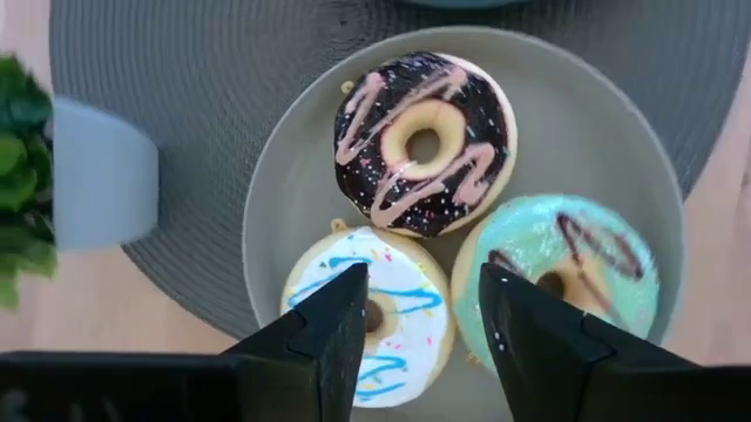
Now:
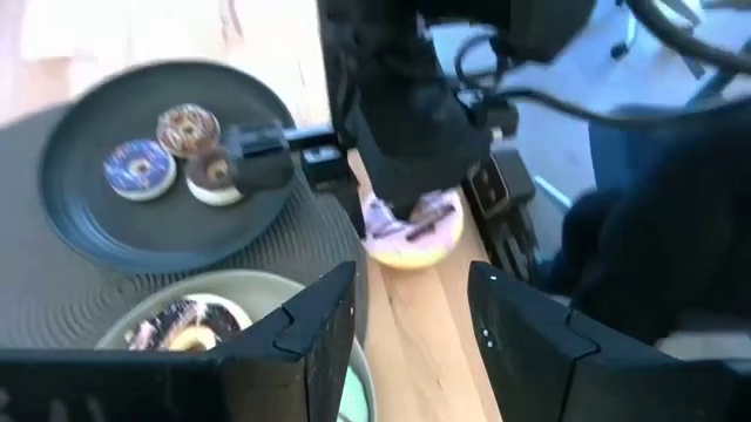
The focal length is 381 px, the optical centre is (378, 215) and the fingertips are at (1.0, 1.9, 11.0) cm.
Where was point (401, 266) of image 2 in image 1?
out of view
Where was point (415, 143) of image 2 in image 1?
out of view
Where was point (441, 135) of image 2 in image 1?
out of view
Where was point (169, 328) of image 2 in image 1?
[404, 92]
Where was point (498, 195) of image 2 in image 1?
out of view
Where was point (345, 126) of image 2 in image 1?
out of view
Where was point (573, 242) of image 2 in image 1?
out of view
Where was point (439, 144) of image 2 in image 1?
out of view
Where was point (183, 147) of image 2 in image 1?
out of view
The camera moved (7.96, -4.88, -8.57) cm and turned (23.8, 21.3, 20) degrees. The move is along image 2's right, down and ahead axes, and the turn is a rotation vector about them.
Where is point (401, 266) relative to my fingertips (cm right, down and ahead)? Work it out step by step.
Match in image 1: out of view, so can't triangulate
Estimated depth ≈ 28.8 cm
Right of the camera = (x − centre x) × depth / focal length = (401 − 378) × 28.8 / 381 = 1.7 cm
Down from the camera = (y − centre y) × depth / focal length = (266 − 215) × 28.8 / 381 = 3.9 cm
Offset = (right, down, depth) − fingertips = (1.7, 3.9, 28.8) − (1.0, 1.9, 11.0) = (0.7, 2.0, 17.8) cm
Is that point where the fingertips would close? no
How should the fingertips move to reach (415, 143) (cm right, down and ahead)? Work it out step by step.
Match in image 1: out of view, so can't triangulate
Estimated depth ≈ 16.3 cm
Right of the camera = (x − centre x) × depth / focal length = (415 − 378) × 16.3 / 381 = 1.6 cm
Down from the camera = (y − centre y) × depth / focal length = (143 − 215) × 16.3 / 381 = -3.1 cm
Offset = (right, down, depth) − fingertips = (1.6, -3.1, 16.3) − (1.0, 1.9, 11.0) = (0.6, -5.0, 5.3) cm
Is that point where the fingertips would close? no
